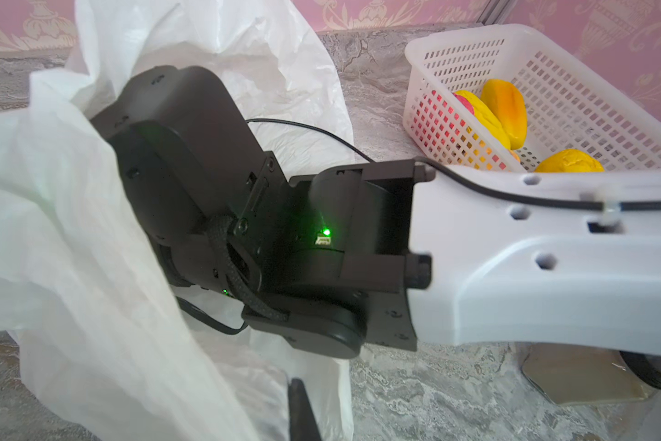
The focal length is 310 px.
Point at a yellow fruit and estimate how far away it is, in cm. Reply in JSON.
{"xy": [501, 97], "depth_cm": 46.1}
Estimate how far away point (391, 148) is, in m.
0.45
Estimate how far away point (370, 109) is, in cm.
48.5
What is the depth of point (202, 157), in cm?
11.6
